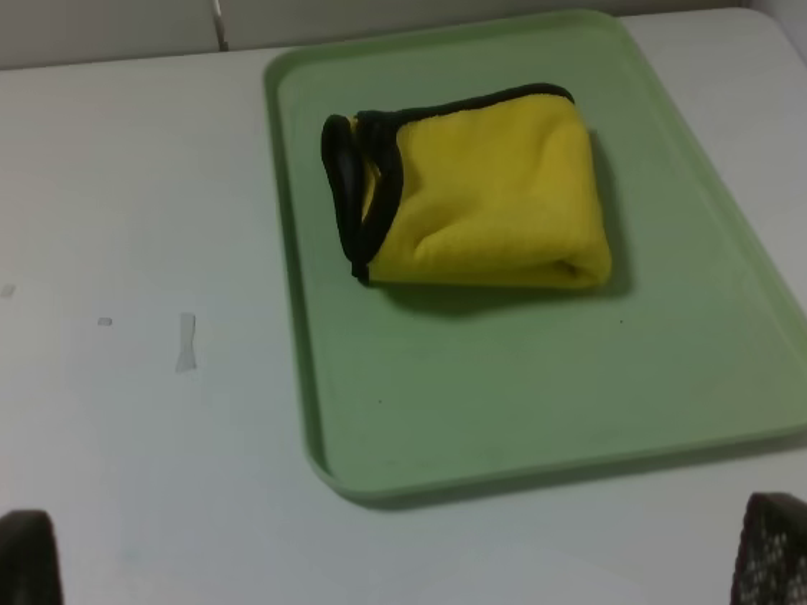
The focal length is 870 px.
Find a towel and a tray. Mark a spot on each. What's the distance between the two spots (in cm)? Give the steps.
Towel: at (483, 190), depth ~ 49.2 cm
Tray: at (513, 382), depth ~ 46.0 cm
Offset in the image plane ~ 10.7 cm
Depth offset = 49.2 - 46.0 = 3.2 cm
Total distance = sqrt(offset in the image plane**2 + depth offset**2) = sqrt(10.7**2 + 3.2**2) = 11.2 cm
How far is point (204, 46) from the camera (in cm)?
65.7
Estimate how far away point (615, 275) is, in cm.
50.6
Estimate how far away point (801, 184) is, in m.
0.55
